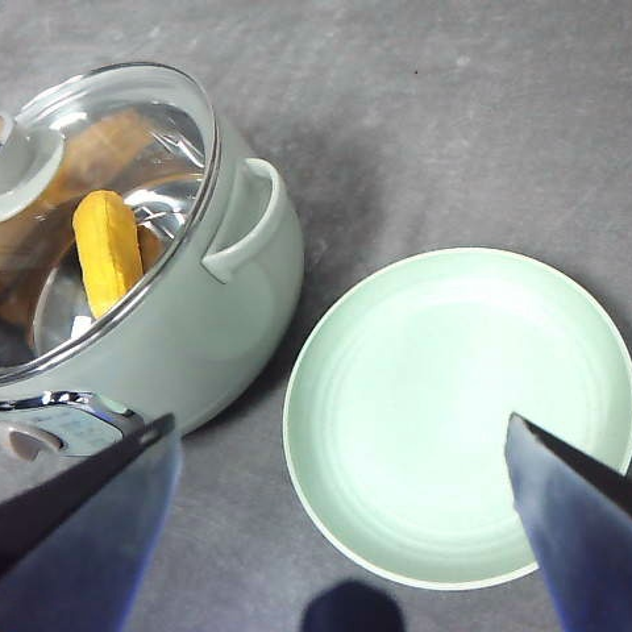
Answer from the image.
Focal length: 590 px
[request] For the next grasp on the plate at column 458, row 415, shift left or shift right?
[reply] right
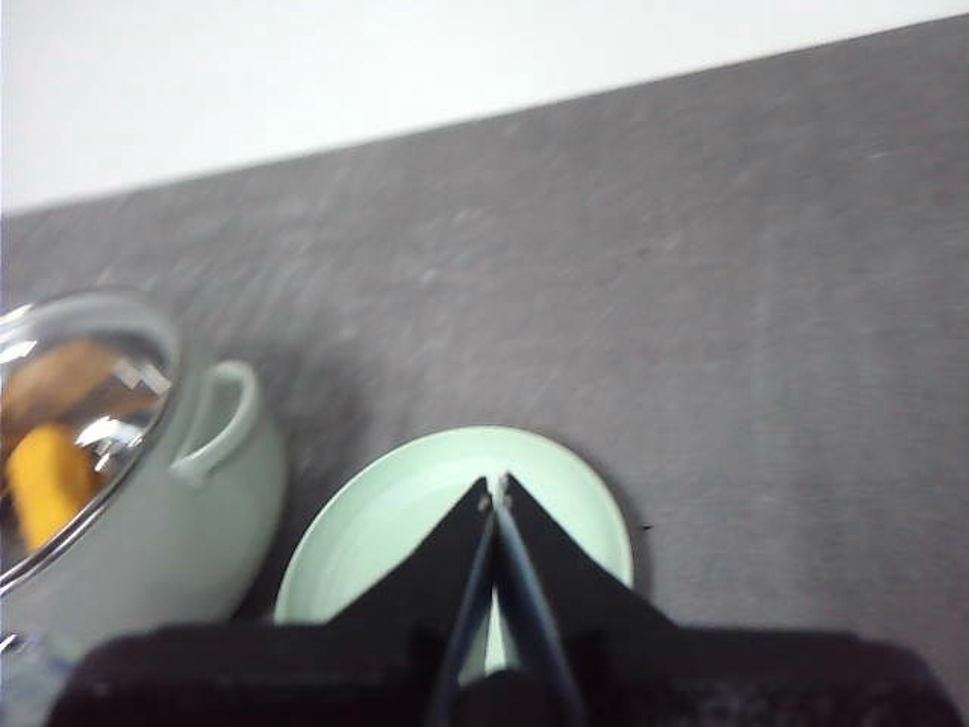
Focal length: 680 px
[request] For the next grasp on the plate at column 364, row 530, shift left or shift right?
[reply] left
